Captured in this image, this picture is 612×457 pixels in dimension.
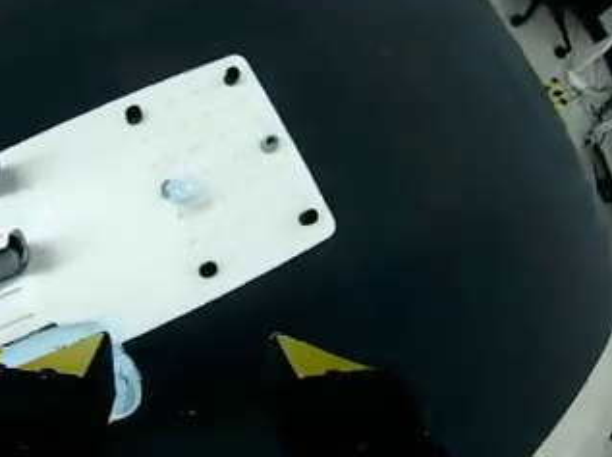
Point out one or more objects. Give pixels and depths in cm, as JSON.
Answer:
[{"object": "loose earbud", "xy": [178, 193], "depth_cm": 23.6}]

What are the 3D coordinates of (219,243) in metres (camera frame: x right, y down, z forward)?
(-0.059, 0.011, 0.273)

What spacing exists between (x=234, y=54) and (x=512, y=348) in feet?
1.264

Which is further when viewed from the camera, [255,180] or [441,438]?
[441,438]

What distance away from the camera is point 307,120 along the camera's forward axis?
0.318 meters

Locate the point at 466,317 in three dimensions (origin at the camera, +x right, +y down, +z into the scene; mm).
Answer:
(151, 82, 351)

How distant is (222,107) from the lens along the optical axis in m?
0.288

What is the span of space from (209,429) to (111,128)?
22.8 cm

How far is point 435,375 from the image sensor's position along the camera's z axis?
332 millimetres

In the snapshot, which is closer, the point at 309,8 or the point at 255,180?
the point at 255,180

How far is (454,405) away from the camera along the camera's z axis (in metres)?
0.337

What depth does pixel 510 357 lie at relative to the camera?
0.368m

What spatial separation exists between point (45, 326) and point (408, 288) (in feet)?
0.901

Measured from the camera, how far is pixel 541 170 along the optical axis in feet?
1.382

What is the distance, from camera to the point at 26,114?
0.240 m

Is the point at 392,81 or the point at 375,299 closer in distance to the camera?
the point at 375,299

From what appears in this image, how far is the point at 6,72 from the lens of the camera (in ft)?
0.779

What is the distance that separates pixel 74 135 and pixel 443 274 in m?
0.318
